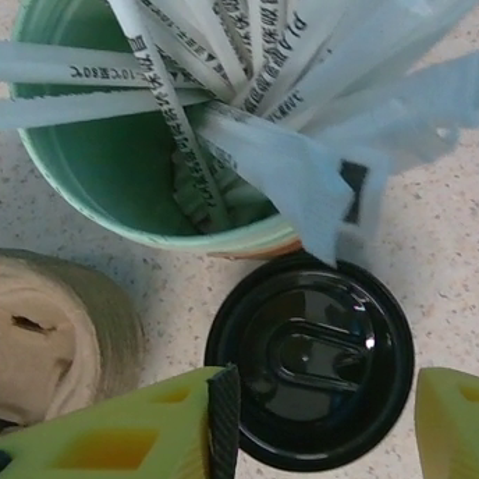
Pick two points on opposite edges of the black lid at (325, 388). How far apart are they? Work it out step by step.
Actual size: about 9.0 cm
Opposite edges: (272, 261), (355, 459)
Size in pixels = sqrt((355 - 272)^2 + (459 - 261)^2) = 215 px
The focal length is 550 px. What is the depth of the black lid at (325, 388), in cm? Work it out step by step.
Distance from the camera = focal length * actual size / size in pixels = 550 * 9.0 / 215 = 23.0 cm
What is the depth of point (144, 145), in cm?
23.2
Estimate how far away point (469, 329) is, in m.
0.284
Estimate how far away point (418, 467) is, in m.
0.276
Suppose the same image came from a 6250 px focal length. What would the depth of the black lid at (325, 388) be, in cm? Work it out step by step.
Distance from the camera = focal length * actual size / size in pixels = 6250 * 9.0 / 215 = 261.6 cm
